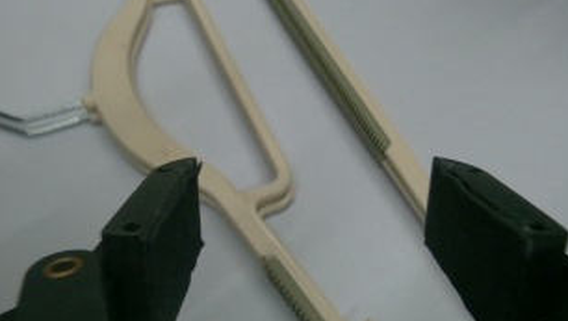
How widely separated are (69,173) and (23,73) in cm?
6.8

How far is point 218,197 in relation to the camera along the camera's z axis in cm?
17.6

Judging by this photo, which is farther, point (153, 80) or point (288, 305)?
point (153, 80)

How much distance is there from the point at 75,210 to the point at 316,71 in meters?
0.141

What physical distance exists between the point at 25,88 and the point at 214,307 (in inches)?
5.66

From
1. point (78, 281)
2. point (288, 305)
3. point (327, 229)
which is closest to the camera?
point (78, 281)

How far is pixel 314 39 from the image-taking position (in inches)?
9.32

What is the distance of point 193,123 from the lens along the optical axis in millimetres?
199

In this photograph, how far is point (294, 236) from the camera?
174mm

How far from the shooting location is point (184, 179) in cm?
9.1

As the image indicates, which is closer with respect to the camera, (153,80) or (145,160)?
(145,160)

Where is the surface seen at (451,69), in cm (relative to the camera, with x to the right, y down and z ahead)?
(10.1, -5.5, 24.4)

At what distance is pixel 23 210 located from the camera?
16.4 cm

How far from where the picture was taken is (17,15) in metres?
0.221

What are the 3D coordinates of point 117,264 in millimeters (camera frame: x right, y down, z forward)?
(-29, 18, 69)

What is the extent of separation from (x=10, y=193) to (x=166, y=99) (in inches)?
3.20

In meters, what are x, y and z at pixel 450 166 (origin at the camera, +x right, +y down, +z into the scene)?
(0.039, 0.001, 0.095)

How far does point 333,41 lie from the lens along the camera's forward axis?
24.4cm

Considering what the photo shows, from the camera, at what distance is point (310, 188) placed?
0.188 m

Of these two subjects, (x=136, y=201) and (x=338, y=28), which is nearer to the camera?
(x=136, y=201)

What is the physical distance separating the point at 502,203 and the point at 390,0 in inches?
8.94

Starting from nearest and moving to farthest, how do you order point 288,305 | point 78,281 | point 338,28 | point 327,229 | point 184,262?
point 78,281 → point 184,262 → point 288,305 → point 327,229 → point 338,28

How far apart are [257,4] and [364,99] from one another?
0.094m
